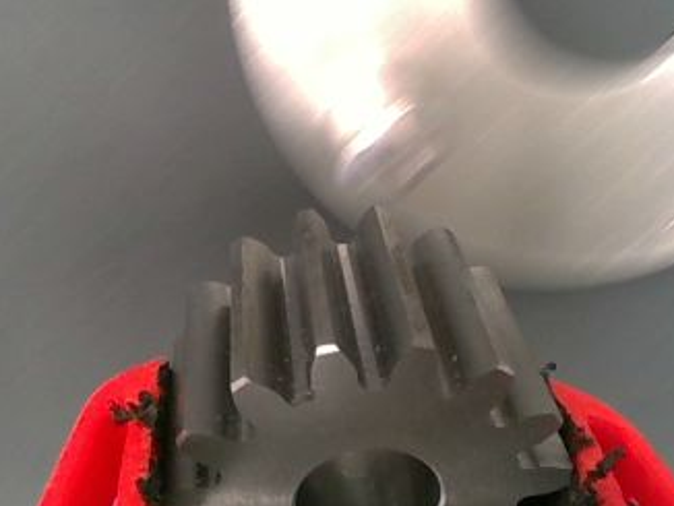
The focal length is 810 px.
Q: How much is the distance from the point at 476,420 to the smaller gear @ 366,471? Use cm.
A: 1.8
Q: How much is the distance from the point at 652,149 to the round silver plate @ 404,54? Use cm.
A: 5.7
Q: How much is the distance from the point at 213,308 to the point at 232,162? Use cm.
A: 8.0
